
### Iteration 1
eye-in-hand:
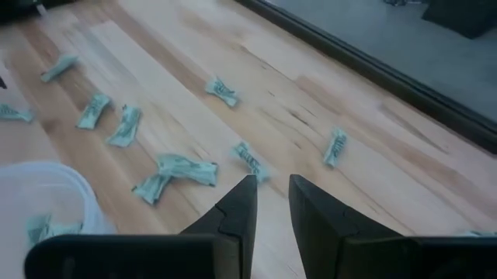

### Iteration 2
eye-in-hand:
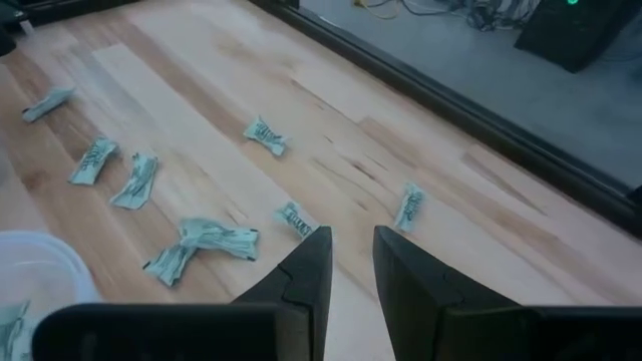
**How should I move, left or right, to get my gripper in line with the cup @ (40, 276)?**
left

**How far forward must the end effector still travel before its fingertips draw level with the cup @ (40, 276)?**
72 mm

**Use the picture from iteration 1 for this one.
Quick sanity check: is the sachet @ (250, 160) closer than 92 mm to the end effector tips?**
no

